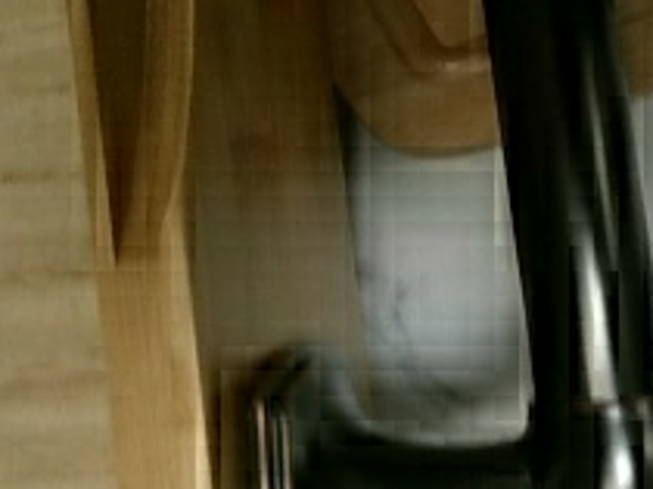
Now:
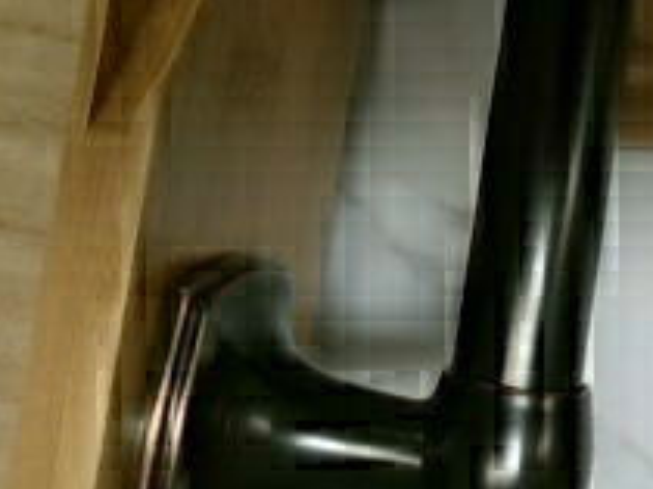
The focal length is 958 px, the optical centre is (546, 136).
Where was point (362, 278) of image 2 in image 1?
hidden
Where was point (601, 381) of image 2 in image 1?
hidden
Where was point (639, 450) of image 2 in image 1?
hidden
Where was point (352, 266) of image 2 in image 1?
hidden
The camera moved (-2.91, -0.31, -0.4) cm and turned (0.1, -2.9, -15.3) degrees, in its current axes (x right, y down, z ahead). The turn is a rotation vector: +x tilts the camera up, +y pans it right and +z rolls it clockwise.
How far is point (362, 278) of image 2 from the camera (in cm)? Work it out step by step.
Same point in image 1: hidden, so can't triangulate
Depth by eye ≈ 23.5 cm
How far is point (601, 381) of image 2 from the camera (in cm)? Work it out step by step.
Same point in image 1: hidden, so can't triangulate
Depth by eye ≈ 22.9 cm
